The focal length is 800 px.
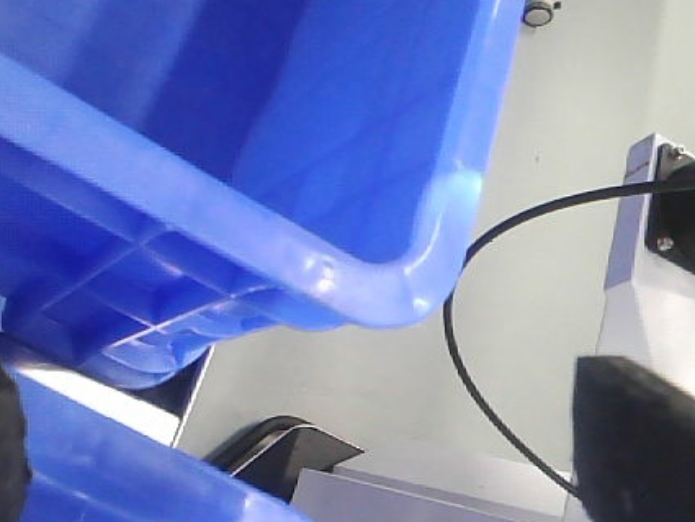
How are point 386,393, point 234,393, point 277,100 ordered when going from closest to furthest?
point 277,100 < point 234,393 < point 386,393

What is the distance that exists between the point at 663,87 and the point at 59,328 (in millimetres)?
1722

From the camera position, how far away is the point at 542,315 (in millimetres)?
1426

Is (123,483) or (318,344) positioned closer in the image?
(123,483)

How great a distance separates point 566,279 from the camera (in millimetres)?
1471

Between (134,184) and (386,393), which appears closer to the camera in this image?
(134,184)

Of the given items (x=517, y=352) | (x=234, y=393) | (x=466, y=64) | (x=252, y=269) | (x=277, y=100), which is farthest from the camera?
(x=517, y=352)

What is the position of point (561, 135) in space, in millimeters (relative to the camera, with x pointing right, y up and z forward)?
(416, 246, 1590)

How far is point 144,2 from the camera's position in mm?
359

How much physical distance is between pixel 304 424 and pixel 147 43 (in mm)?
830

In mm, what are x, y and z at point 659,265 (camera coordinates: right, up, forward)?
(188, -3, 501)

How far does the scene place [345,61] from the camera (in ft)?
1.03

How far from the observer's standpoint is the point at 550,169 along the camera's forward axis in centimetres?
155.0

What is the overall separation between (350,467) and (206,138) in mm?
710

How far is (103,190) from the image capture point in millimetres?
154

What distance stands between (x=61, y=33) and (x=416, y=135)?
0.616 ft

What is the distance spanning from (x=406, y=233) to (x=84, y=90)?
194 mm

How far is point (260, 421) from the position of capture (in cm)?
111.7

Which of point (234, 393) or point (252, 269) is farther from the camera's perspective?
point (234, 393)

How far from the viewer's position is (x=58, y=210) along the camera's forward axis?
18.4 centimetres

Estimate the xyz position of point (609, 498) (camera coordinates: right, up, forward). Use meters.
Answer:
(0.030, -0.027, 0.096)

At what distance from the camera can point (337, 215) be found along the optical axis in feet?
0.80
